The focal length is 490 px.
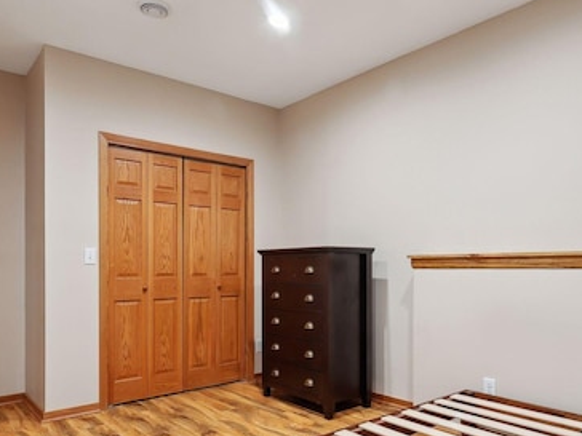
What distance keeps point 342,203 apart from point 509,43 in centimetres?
151

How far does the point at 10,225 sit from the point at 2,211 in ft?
0.35

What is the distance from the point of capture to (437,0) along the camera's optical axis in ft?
8.66

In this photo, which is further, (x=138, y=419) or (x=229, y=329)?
(x=229, y=329)

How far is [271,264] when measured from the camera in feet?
11.6

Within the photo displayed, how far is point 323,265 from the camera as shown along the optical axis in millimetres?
3085

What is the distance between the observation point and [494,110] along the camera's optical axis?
2.74 metres

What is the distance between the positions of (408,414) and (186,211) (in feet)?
7.58

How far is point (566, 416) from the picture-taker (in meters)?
2.05

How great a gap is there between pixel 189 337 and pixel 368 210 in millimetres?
1638

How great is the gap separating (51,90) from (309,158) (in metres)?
1.83

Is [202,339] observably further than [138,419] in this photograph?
Yes

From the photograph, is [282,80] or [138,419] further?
[282,80]

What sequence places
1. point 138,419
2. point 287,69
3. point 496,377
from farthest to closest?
point 287,69 > point 138,419 > point 496,377

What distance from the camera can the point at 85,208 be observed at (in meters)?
3.29

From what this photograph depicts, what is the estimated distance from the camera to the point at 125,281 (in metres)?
3.43

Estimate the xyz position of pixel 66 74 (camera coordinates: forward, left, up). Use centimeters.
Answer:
(329, 139, 88)

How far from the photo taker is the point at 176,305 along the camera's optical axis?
3668mm

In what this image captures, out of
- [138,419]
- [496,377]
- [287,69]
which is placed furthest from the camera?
[287,69]

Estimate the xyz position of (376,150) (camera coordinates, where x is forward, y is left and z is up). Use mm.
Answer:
(3441, -598, 452)

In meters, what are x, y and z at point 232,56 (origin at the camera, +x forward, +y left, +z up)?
(3.36, 0.37, 1.03)

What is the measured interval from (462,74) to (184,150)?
200cm

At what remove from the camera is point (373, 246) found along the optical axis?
11.2ft
